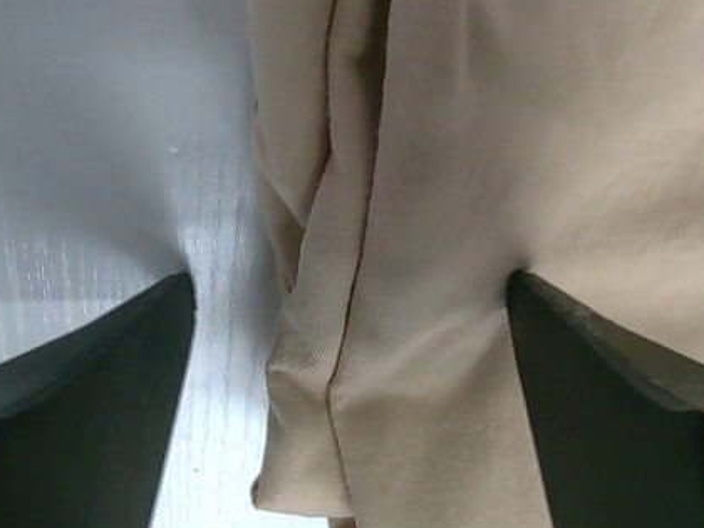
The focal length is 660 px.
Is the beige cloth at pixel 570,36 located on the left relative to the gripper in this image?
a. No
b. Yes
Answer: a
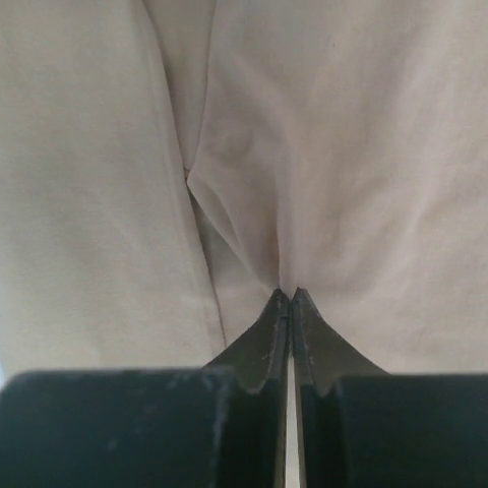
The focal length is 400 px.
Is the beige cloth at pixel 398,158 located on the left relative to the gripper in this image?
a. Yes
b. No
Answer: b
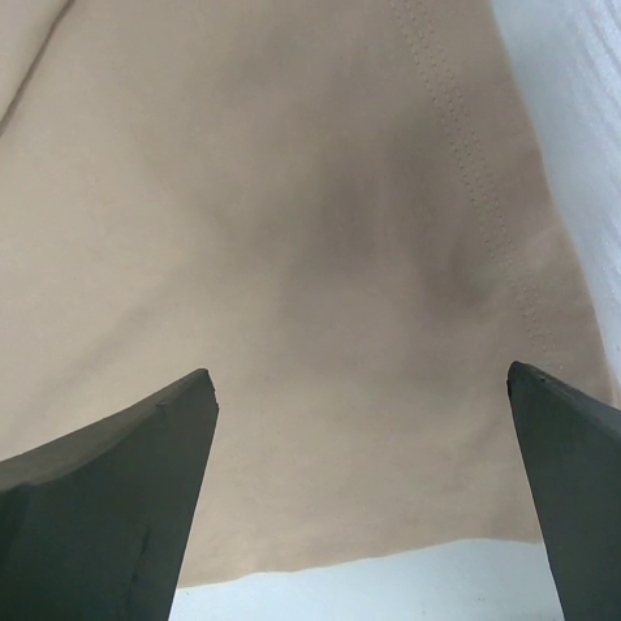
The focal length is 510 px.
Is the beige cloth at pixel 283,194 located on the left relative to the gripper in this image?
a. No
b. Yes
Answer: b
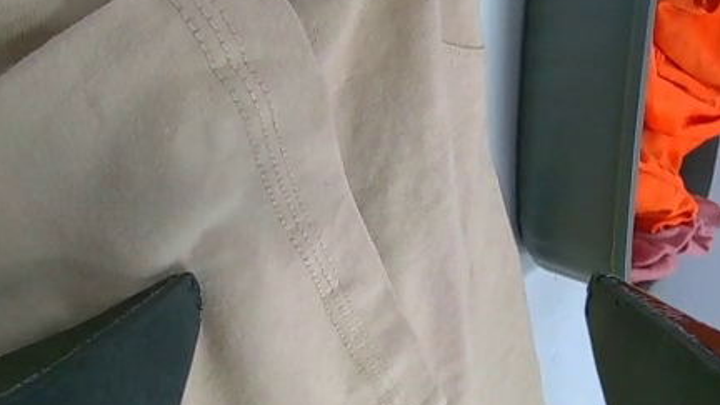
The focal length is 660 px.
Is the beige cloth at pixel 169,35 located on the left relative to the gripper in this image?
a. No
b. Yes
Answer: b
